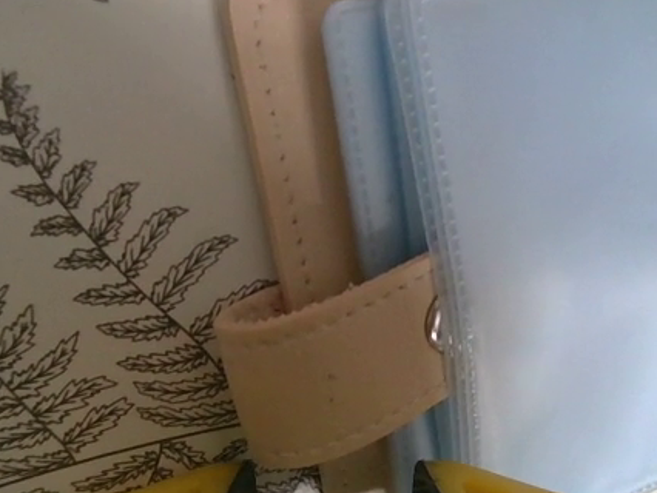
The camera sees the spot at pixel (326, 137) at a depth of 0.09 m.
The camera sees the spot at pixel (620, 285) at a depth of 0.09 m.
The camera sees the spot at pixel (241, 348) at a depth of 0.07 m.
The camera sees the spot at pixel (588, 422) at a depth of 0.10 m.
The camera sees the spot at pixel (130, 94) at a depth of 0.08 m.
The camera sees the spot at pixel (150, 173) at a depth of 0.08 m.
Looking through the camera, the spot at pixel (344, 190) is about 0.09 m away.
